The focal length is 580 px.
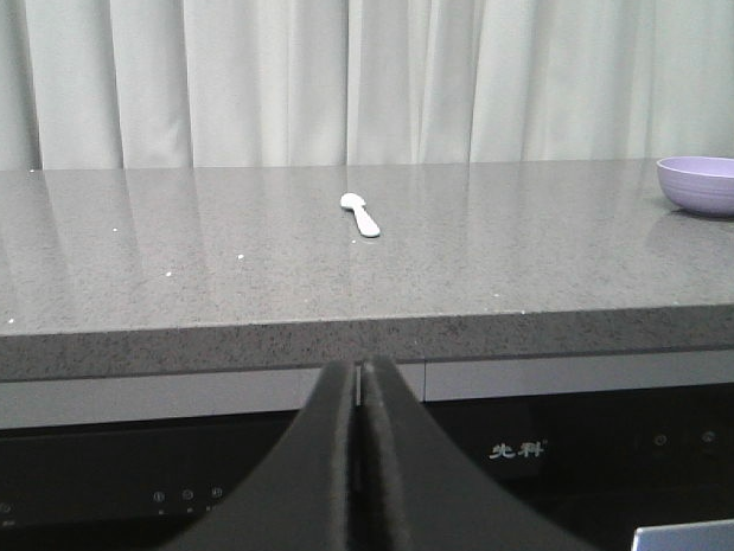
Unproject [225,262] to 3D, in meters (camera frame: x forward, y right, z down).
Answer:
(0.582, -0.141, -0.013)

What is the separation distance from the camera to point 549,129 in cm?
109.0

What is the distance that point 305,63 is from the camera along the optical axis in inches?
38.88

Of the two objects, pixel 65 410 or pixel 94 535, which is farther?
pixel 94 535

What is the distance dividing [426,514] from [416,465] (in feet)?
0.039

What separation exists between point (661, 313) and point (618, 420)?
0.113m

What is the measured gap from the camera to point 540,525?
6.7 cm

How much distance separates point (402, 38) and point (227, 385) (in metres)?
0.747

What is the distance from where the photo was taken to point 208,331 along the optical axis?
455 millimetres

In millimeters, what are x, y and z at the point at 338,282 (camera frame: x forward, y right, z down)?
(533, -26, 7)

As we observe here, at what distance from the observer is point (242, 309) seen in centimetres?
47.9

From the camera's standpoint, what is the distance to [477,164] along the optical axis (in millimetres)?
1056

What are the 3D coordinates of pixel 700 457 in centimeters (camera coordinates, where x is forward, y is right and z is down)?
(56.8, 31.1, 17.0)

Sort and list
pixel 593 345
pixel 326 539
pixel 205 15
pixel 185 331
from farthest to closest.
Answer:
pixel 205 15 > pixel 593 345 > pixel 185 331 > pixel 326 539

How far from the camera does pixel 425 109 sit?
1.036 m

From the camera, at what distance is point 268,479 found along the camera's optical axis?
0.250ft

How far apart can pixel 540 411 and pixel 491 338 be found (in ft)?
0.322

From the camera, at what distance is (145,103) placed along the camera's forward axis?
3.229ft

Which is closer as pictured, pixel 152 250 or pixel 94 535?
pixel 94 535

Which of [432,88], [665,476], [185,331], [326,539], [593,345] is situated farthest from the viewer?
[432,88]

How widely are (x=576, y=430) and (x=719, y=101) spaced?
2.818ft

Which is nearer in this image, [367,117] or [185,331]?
[185,331]

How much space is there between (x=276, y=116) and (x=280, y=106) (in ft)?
0.065
